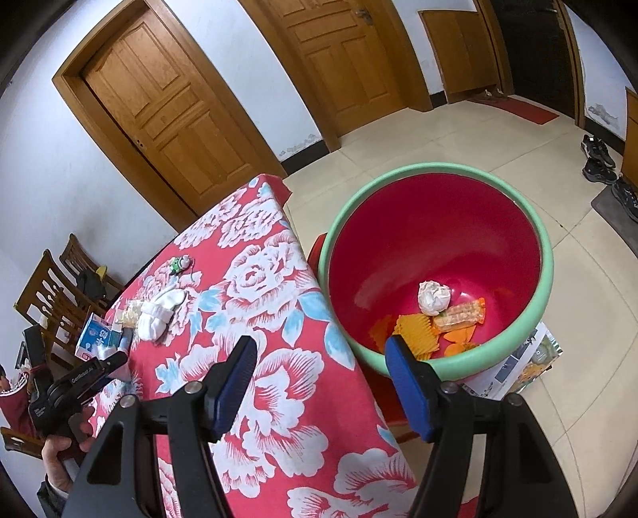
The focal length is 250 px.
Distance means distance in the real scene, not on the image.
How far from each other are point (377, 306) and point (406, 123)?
1.739m

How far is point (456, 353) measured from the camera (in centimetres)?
34.2

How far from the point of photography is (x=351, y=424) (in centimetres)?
12.5

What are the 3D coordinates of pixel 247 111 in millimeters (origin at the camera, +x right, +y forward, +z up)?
(-472, 1283, 1083)

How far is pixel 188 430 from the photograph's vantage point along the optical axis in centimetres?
5.5

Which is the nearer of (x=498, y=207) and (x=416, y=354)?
(x=498, y=207)

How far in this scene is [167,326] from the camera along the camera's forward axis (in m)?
0.279

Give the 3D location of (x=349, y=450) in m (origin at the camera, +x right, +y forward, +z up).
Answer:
(0.017, 0.115, -0.100)

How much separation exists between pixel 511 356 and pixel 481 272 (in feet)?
0.506

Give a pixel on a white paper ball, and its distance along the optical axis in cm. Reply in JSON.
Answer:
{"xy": [434, 297], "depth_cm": 38.2}

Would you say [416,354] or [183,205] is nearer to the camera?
[416,354]

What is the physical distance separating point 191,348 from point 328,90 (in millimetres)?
1961

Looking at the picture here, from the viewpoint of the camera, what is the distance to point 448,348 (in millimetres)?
355

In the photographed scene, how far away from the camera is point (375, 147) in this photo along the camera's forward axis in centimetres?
144.1

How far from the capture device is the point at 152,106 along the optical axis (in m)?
1.176

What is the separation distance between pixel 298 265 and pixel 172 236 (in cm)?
197.3

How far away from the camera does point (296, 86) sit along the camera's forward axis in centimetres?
124.8

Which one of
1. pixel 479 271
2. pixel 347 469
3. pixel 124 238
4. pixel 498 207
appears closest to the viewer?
pixel 347 469
